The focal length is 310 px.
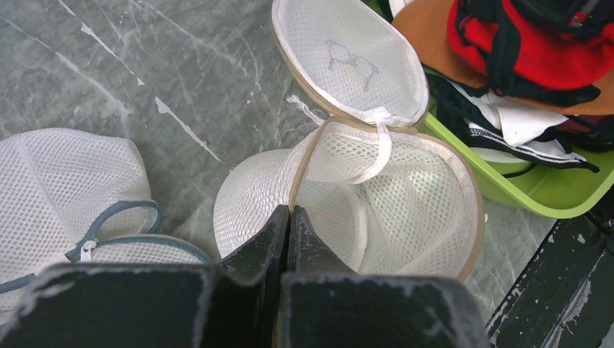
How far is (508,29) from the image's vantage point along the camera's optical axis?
237 millimetres

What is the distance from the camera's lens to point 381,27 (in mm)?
304

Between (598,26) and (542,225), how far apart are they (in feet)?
0.776

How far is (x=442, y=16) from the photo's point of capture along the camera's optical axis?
293 mm

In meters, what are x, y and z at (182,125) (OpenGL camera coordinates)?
(-0.132, 0.054, -0.332)

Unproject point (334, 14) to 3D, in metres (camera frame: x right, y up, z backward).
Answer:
(0.026, 0.145, -0.281)

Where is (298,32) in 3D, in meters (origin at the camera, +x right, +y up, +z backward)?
(-0.006, 0.112, -0.242)

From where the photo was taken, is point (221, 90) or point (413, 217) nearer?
point (413, 217)

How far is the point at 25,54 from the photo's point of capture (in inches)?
12.64

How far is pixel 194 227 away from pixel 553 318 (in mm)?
408

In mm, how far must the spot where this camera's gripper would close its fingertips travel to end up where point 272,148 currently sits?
201

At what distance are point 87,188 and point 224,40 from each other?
0.212 metres

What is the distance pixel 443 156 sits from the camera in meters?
0.248

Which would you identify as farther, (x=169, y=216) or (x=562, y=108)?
(x=169, y=216)

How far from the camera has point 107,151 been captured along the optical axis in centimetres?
26.7

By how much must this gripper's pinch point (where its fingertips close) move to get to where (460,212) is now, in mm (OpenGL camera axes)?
(122, -10, -85)

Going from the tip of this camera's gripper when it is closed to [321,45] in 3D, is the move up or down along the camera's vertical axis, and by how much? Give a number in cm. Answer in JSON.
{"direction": "up", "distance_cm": 12.5}

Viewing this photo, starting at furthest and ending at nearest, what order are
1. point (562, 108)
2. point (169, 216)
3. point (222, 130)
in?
point (222, 130) → point (169, 216) → point (562, 108)

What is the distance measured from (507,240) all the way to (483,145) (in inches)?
5.47

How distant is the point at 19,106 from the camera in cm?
31.0

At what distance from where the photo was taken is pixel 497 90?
0.856 ft

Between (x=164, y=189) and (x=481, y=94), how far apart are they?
319 mm

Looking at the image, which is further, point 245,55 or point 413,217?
point 245,55

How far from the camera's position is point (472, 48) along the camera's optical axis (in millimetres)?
258

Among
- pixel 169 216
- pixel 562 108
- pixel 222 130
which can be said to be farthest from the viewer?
pixel 222 130

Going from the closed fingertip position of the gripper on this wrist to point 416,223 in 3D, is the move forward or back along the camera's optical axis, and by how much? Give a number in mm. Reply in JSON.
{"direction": "forward", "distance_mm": 106}

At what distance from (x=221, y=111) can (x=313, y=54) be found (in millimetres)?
139
